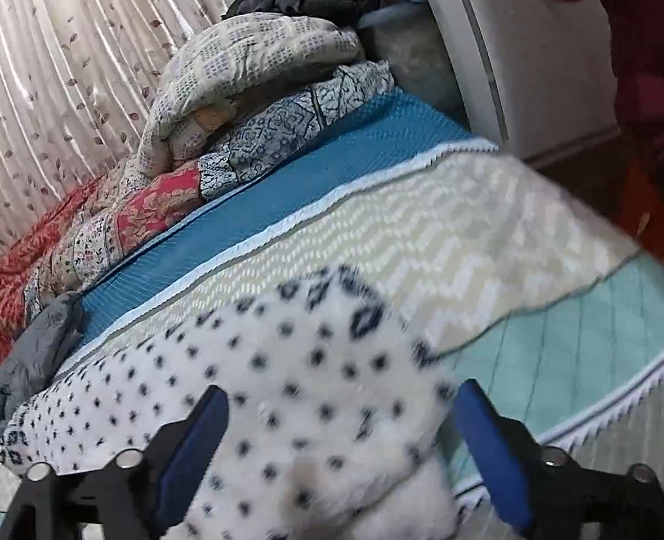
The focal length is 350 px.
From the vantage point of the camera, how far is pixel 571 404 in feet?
0.47

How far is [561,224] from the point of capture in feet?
0.84

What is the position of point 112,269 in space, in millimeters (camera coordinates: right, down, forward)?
(-523, -12, 711)

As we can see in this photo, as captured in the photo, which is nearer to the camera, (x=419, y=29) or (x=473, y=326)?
(x=473, y=326)

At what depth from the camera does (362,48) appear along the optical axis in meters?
0.69

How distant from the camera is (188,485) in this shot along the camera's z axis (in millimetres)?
69

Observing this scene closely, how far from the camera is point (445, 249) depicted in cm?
28.0

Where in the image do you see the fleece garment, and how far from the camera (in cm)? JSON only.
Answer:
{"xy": [304, 411], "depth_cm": 15.8}

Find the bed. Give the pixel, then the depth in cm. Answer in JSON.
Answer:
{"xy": [450, 241], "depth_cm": 28.4}

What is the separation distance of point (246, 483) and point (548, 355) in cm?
18.0

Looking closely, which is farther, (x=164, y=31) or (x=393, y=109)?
(x=164, y=31)

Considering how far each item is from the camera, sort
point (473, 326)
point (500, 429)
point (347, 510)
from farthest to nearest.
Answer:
point (473, 326)
point (347, 510)
point (500, 429)

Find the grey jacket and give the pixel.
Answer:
(28, 365)

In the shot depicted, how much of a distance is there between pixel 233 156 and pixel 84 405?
60.2 cm

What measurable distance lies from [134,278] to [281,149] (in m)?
0.40

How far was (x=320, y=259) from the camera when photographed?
35.6cm

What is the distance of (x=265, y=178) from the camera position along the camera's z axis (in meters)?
0.69

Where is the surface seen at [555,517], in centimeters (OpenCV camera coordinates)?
(4.4, 4.8, 4.5)

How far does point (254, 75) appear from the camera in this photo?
0.65 m

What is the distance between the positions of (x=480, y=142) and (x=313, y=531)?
49.5 centimetres
